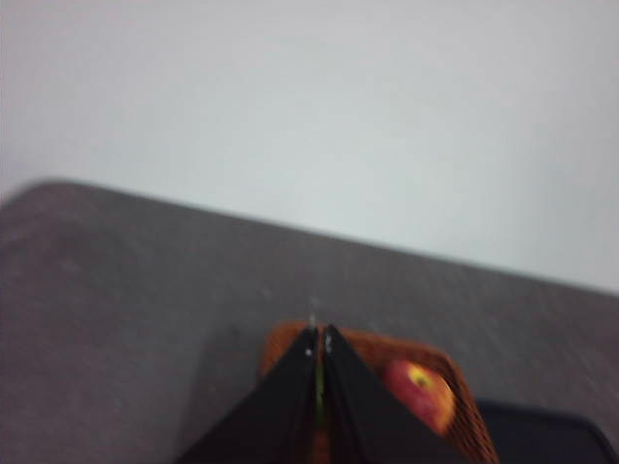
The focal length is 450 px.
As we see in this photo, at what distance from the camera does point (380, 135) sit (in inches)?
27.72

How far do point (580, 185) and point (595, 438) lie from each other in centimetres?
41.9

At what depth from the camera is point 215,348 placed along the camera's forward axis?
1.608ft

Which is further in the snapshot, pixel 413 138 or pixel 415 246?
pixel 415 246

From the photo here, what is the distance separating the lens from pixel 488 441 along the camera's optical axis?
1.229ft

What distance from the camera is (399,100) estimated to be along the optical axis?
0.680 m

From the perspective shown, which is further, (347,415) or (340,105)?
(340,105)

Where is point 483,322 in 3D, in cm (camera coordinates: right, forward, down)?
(25.6, 65.6, 13.3)

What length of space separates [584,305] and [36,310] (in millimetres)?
824

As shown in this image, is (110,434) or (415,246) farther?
(415,246)

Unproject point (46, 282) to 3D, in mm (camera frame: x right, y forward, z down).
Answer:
(-295, 517, 57)

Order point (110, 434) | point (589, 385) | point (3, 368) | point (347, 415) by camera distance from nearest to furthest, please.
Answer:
point (347, 415) → point (110, 434) → point (3, 368) → point (589, 385)

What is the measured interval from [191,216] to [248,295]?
8.29 inches

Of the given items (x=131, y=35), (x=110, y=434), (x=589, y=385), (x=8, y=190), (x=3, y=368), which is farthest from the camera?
(x=8, y=190)

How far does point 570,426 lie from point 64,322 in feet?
1.846

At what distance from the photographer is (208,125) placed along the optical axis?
0.697 metres

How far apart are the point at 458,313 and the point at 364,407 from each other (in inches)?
24.39

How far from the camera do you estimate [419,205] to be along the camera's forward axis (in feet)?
2.494

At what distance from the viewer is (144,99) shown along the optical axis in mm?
678

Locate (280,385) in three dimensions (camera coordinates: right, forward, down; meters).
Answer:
(-0.006, 0.093, 0.032)

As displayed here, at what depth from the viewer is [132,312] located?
1.667 ft

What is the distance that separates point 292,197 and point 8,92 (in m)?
0.446

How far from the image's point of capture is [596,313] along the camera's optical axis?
75.9cm
